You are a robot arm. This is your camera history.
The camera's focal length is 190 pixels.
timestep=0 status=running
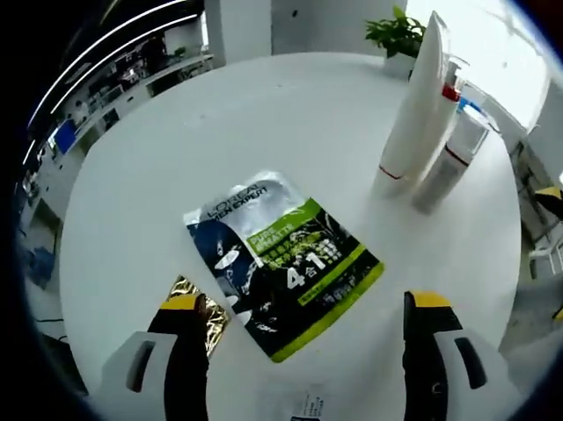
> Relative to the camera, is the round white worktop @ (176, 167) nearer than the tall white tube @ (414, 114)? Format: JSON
{"answer": false}
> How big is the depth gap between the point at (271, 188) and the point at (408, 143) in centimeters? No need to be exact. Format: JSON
{"answer_cm": 6}
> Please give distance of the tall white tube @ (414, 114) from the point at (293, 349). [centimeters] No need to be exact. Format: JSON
{"answer_cm": 19}
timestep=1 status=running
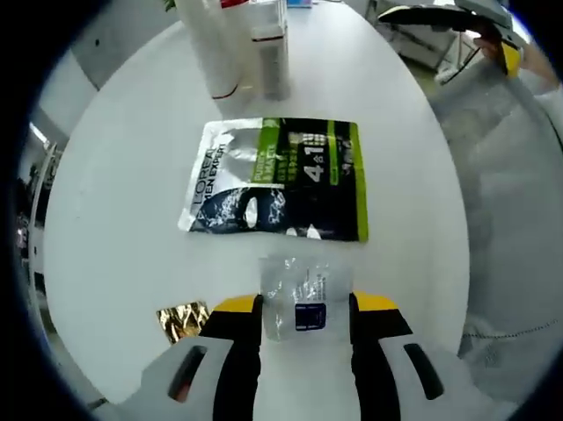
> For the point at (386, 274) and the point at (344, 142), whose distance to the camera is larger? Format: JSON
{"answer": "point at (344, 142)"}
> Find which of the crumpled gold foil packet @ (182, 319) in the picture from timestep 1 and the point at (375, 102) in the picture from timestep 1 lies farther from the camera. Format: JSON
{"answer": "point at (375, 102) in the picture from timestep 1"}
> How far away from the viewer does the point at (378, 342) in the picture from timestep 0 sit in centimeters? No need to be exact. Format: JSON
{"answer_cm": 11}
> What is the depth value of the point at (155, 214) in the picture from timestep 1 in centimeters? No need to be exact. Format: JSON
{"answer_cm": 14}
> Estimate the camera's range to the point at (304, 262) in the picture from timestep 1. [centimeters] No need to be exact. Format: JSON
{"answer_cm": 14}
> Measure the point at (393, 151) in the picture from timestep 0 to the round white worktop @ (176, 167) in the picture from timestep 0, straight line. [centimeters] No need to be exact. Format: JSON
{"answer_cm": 26}
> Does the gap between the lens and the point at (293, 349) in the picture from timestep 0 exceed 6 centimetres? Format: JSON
{"answer": true}
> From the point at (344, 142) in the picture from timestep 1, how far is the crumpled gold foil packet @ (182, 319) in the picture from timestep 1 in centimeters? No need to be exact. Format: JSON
{"answer_cm": 22}
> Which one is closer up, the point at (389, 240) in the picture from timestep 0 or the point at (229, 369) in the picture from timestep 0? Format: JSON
{"answer": "point at (229, 369) in the picture from timestep 0"}
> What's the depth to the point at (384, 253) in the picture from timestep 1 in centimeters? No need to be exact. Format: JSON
{"answer_cm": 14}
